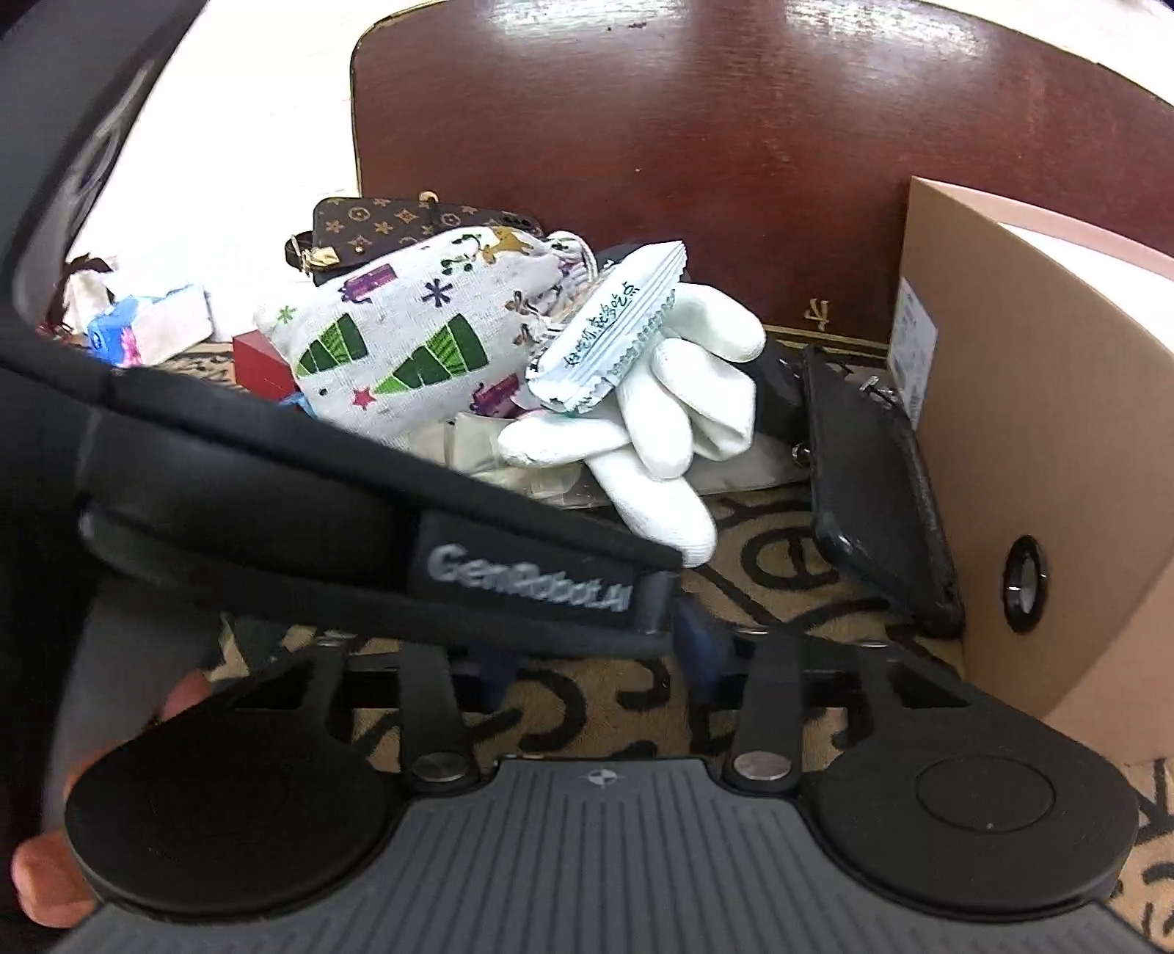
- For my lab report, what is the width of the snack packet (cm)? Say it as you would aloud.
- two centimetres
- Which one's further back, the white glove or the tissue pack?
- the tissue pack
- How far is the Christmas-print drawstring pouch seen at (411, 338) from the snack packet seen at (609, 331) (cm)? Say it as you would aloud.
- nine centimetres
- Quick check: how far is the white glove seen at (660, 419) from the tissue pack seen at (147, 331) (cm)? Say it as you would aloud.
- fifty-two centimetres
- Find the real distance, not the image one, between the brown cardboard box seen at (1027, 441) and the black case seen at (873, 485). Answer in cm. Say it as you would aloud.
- seven centimetres
